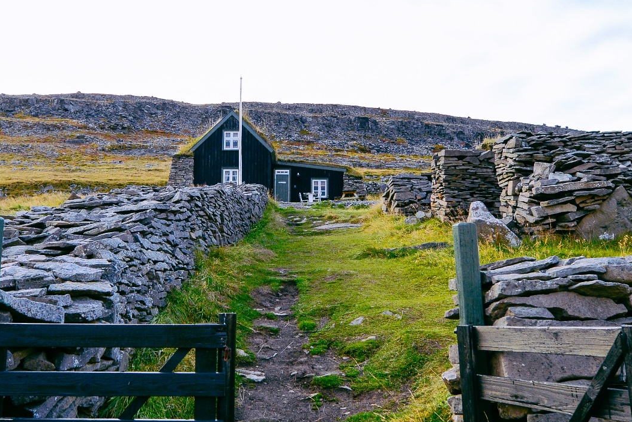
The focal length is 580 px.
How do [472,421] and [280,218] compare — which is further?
[280,218]

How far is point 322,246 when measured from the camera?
17.3 metres

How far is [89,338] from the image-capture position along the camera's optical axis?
12.5ft

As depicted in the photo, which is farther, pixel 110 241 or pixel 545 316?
pixel 110 241

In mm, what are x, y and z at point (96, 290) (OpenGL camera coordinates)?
(-2155, -788, -5545)

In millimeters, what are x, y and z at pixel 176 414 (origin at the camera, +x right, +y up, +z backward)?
(-1424, -2066, -5739)

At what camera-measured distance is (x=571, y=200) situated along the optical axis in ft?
34.4

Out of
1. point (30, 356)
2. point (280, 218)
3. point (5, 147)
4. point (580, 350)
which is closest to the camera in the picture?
point (580, 350)

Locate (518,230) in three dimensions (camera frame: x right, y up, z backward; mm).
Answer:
(4028, -401, -11806)

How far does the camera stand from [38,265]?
5776mm

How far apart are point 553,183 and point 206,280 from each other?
6.38 m

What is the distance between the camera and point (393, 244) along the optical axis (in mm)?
15154

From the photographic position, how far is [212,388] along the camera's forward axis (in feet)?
12.5

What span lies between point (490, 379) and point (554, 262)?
1549 millimetres

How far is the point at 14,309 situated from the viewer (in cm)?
427

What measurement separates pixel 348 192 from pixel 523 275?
1337 inches

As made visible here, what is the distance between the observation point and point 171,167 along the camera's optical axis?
35.2m

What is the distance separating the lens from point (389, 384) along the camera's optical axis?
6.67m

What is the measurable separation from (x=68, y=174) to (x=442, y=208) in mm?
33123

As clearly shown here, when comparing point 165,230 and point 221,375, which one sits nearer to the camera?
point 221,375

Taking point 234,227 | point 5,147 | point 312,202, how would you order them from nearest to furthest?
point 234,227 < point 312,202 < point 5,147

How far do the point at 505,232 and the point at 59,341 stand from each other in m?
8.90

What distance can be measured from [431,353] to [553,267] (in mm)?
2388
